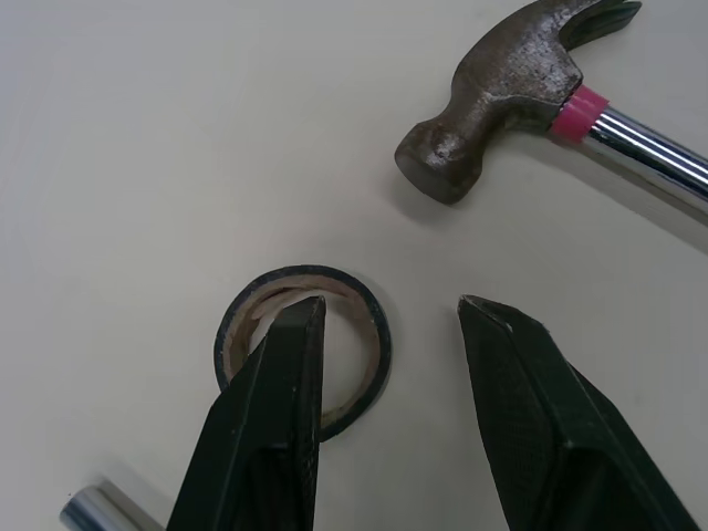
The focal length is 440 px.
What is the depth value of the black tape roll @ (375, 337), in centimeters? 10.4cm
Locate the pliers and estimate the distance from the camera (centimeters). I'd need a view that shows the pliers, and this one doesn't.
